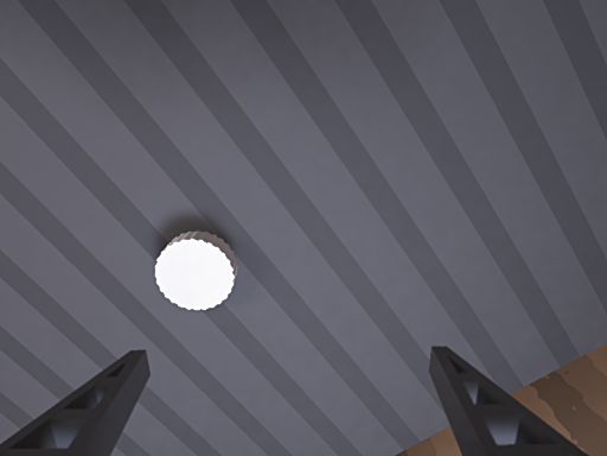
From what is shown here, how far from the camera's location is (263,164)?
219mm

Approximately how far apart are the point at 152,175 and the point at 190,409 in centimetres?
16.5

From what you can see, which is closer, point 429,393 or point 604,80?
point 604,80

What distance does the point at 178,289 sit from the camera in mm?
228

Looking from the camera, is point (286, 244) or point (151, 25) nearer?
point (151, 25)

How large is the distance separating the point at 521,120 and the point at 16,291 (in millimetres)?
311

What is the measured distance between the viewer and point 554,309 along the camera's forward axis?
0.828 feet

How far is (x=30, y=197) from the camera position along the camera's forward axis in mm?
223

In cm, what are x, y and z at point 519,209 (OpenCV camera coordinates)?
(12.6, -1.1, 23.0)

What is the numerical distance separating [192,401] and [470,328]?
0.193 meters

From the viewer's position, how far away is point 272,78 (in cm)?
20.4

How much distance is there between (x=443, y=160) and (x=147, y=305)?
0.197 meters

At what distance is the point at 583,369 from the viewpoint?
576 millimetres

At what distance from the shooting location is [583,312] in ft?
0.832

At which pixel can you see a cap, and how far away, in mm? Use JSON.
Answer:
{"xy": [196, 270], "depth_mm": 225}

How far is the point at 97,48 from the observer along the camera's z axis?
0.198m

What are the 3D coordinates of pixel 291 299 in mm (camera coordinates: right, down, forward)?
(-8, 45, 248)

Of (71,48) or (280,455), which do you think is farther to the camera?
(280,455)
